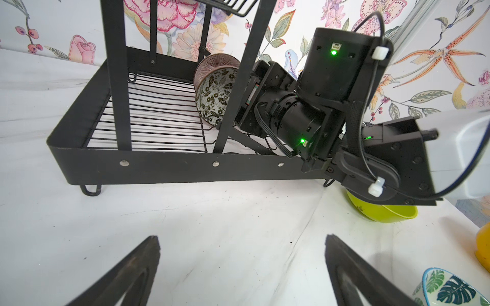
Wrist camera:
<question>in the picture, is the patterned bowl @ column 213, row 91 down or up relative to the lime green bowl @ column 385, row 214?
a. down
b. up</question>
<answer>b. up</answer>
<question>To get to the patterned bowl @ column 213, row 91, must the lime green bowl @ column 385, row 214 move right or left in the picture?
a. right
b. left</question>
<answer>b. left</answer>
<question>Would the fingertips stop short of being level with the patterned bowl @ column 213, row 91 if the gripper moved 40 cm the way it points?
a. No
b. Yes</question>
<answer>a. No</answer>
